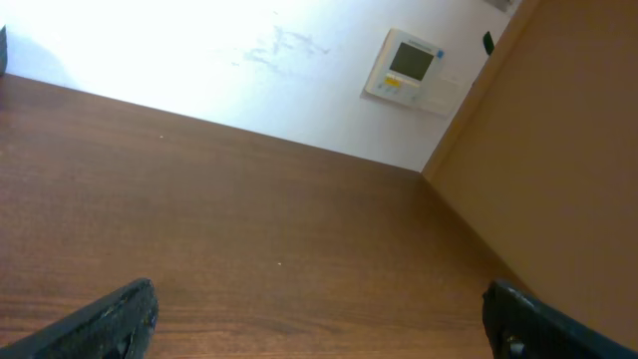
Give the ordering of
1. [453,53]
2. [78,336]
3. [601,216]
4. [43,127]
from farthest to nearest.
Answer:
1. [453,53]
2. [601,216]
3. [43,127]
4. [78,336]

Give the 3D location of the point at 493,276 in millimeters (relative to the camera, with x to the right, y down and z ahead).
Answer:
(282, 156, 510)

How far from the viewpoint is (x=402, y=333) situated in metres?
0.34

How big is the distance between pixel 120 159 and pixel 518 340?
1.460 ft

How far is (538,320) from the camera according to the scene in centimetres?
7.1

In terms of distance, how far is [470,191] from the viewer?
66.1 centimetres

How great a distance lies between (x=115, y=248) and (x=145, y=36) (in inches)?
14.19

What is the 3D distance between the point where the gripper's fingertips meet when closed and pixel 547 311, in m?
0.06

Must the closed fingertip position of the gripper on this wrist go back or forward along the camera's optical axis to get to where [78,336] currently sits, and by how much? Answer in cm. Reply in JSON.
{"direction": "back", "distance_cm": 2.9}

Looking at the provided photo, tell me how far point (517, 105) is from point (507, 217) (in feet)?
0.70

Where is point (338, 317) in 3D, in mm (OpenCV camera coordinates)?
(22, 139, 323)

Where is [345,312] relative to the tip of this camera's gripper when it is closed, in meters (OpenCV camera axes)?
(0.030, 0.103, 0.237)

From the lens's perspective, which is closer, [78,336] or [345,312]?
[78,336]

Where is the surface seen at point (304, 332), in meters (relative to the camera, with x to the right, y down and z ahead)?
(-0.011, 0.140, 0.294)

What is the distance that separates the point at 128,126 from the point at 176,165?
0.11 m

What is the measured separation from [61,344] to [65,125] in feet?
1.53

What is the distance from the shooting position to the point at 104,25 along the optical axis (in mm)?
476

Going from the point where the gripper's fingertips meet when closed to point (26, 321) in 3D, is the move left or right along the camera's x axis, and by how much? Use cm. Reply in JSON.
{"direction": "left", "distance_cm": 19.7}

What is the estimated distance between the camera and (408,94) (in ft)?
2.19

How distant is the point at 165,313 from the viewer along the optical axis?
0.852ft

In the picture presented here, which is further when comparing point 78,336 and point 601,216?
point 601,216

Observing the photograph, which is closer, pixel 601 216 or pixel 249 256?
pixel 249 256

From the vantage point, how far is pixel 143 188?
373 mm

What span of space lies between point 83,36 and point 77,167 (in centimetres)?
24.1

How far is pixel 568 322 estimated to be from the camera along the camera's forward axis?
6.7cm

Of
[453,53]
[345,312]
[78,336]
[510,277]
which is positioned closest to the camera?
[78,336]

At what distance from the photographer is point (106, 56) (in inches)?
19.62
